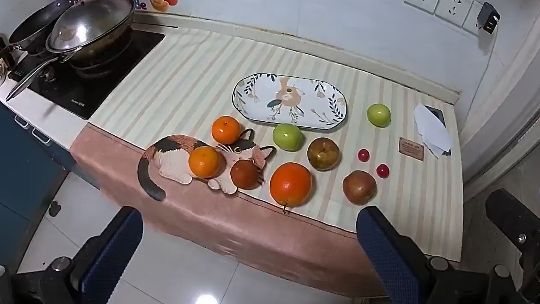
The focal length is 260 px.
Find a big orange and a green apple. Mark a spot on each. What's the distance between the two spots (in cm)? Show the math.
Big orange: at (290, 184), depth ≈ 44.8 cm
Green apple: at (288, 136), depth ≈ 52.9 cm
Offset across the image ≈ 8.2 cm
Depth offset = 52.9 − 44.8 = 8.1 cm
Distance = √(offset across the image² + depth offset²) = √(8.2² + 8.1²) = 11.5 cm
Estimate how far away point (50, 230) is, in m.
1.132
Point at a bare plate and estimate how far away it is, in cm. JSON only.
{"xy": [290, 100], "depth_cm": 63.3}
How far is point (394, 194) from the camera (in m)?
0.487
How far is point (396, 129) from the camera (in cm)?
58.6
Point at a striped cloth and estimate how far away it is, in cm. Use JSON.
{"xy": [178, 81], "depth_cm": 69.3}
